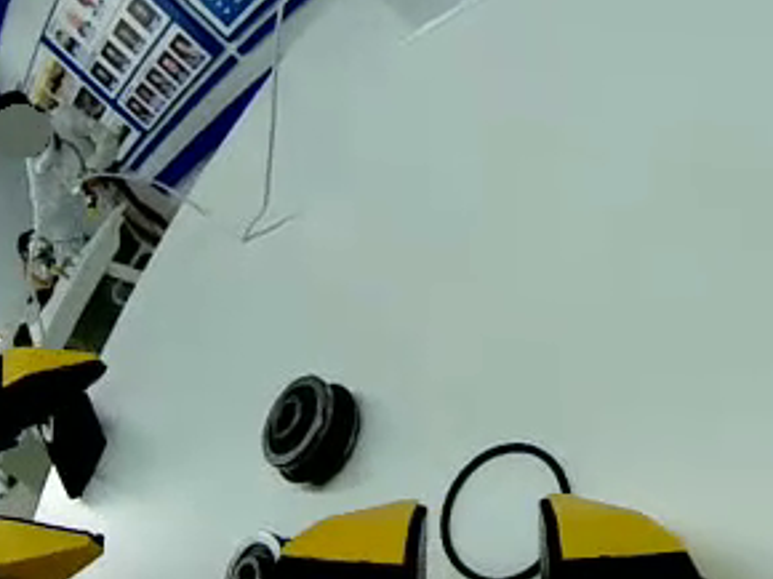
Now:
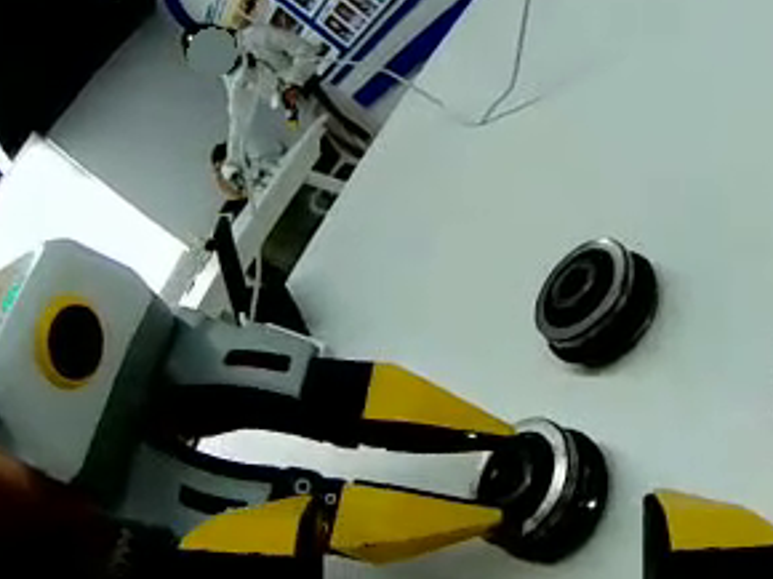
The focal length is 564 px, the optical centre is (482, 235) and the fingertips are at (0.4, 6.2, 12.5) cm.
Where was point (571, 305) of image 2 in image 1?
[285, 435]
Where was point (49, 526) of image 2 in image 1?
out of view
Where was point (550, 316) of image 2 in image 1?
[272, 443]
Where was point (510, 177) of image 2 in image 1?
[259, 301]
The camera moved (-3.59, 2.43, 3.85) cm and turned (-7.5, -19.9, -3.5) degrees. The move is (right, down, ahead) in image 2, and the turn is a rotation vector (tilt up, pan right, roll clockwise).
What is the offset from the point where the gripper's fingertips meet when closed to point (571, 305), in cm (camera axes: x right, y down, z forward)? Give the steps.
Match in image 1: (285, 435)
Lens distortion: too large to triangulate
Depth by eye ≈ 18.5 cm
Right of the camera = (x - centre x) · depth / focal length = (571 - 482) · 18.5 / 564 = 2.9 cm
Down from the camera = (y - centre y) · depth / focal length = (305 - 235) · 18.5 / 564 = 2.3 cm
Offset = (right, down, depth) - fingertips = (2.9, 2.3, 18.5) - (0.4, 6.2, 12.5) = (2.5, -3.9, 6.0) cm
Would closing now pinch that exact spot? no
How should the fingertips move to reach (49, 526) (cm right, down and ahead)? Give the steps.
Match in image 1: out of view, so can't triangulate
Depth by eye ≈ 13.2 cm
Right of the camera ≈ -15.0 cm
Down from the camera ≈ 10.1 cm
Offset = (right, down, depth) - fingertips = (-15.0, 10.1, 13.2) - (0.4, 6.2, 12.5) = (-15.4, 3.9, 0.7) cm
Would closing now pinch that exact spot? no
